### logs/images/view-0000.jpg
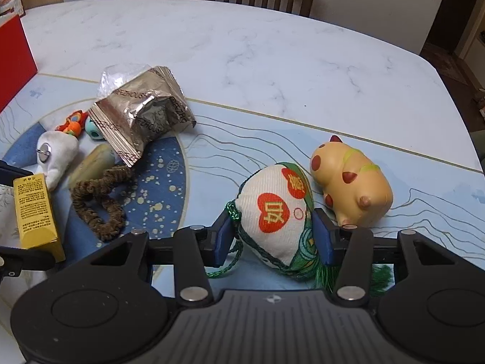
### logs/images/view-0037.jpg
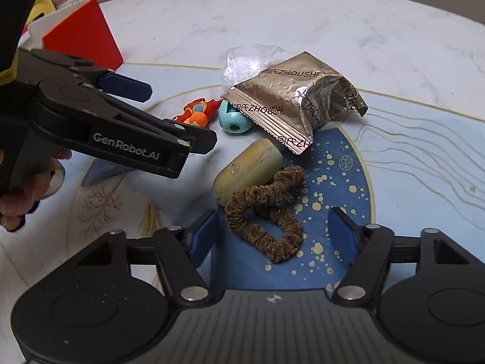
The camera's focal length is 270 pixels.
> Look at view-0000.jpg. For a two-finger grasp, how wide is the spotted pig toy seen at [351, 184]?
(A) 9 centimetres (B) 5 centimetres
(B)
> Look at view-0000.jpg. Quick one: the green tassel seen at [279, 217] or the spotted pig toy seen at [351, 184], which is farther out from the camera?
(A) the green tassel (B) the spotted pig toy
(B)
